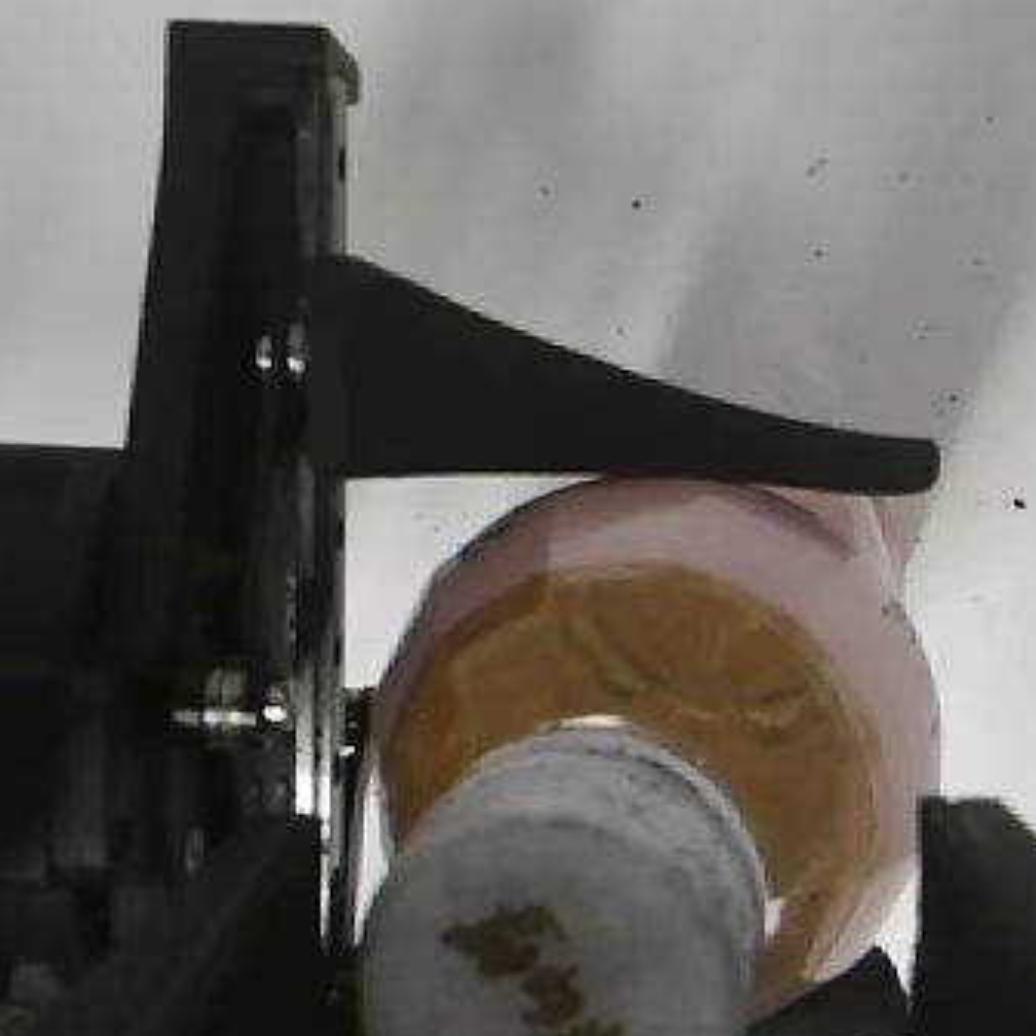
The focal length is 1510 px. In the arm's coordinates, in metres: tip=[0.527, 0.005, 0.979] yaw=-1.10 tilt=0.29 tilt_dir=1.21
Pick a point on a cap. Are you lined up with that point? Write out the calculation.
Cap: at (562, 985)
Where the gripper would land: (625, 919)
Offset right in the picture ≈ -0.002 m
Offset up in the picture ≈ 0.000 m
Picture right, in the arm's axes = (cos(yaw), sin(yaw)) = (cos(-1.10), sin(-1.10)) = (0.454, -0.891)
Picture up, in the arm's axes = (-sin(yaw), cos(yaw)) = (0.891, 0.454)
Move = offset right × picture right + offset up × picture up = -0.002 × (0.454, -0.891) + 0.000 × (0.891, 0.454) = (-0.001, 0.002) m
New position = tip + move = (0.527, 0.005) + (-0.001, 0.002) = (0.526, 0.007) m
Distance to move = √((-0.001)² + 0.002²) = 0.002 m
Lined up (within 0.02 m)? 0.002 < 0.02, so yes
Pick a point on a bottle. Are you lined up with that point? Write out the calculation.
Bottle: at (664, 676)
Where the gripper would land: (625, 919)
Offset right in the picture ≈ -0.001 m
Offset up in the picture ≈ 0.013 m
Picture right, in the arm's axes = (cos(yaw), sin(yaw)) = (cos(-1.10), sin(-1.10)) = (0.454, -0.891)
Picture up, in the arm's axes = (-sin(yaw), cos(yaw)) = (0.891, 0.454)
Move = offset right × picture right + offset up × picture up = -0.001 × (0.454, -0.891) + 0.013 × (0.891, 0.454) = (0.011, 0.007) m
New position = tip + move = (0.527, 0.005) + (0.011, 0.007) = (0.538, 0.012) m
Distance to move = √(0.011² + 0.007²) = 0.013 m
Lined up (within 0.02 m)? 0.013 < 0.02, so yes
